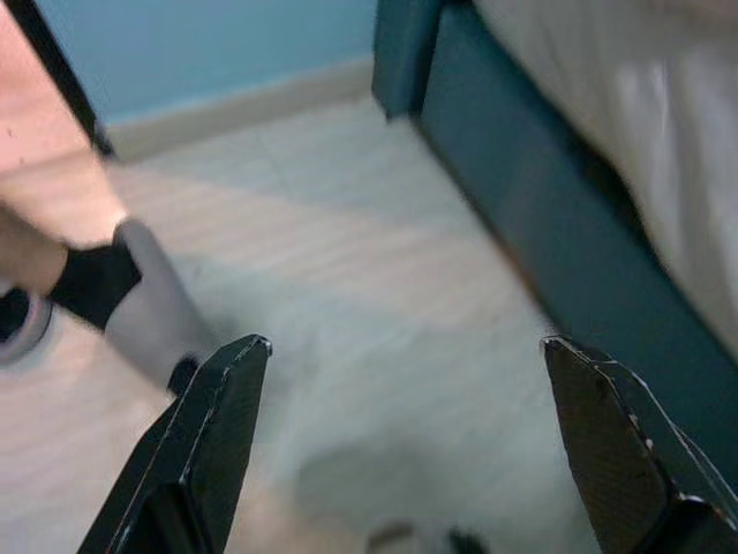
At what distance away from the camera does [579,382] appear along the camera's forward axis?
0.092m

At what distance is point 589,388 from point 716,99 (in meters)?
0.365

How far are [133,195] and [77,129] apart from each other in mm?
156

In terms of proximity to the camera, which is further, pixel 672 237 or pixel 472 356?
pixel 472 356

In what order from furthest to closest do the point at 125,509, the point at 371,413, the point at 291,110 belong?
the point at 291,110, the point at 371,413, the point at 125,509

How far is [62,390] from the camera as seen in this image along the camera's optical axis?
1.824ft

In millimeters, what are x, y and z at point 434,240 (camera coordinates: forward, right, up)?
(723, 100, 55)

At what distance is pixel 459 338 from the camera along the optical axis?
64.3 centimetres

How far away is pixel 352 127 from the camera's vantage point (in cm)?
80.5

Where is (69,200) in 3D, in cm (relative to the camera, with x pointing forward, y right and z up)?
(67.0, -42.9, 10.9)

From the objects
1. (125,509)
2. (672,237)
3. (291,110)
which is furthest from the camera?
(291,110)

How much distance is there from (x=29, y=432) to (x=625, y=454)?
2.115 ft

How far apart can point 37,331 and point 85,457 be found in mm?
169

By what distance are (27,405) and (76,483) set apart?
11.3 centimetres

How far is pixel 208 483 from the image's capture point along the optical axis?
0.072 meters

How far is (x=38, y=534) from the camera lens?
490 mm

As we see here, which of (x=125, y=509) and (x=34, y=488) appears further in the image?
(x=34, y=488)

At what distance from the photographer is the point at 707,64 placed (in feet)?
1.108

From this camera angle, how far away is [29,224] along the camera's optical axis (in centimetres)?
46.5

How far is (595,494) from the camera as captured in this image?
0.082m

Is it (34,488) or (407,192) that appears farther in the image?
(407,192)

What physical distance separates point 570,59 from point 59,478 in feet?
2.256

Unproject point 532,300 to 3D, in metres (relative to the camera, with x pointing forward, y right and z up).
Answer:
(0.687, 0.240, -0.036)
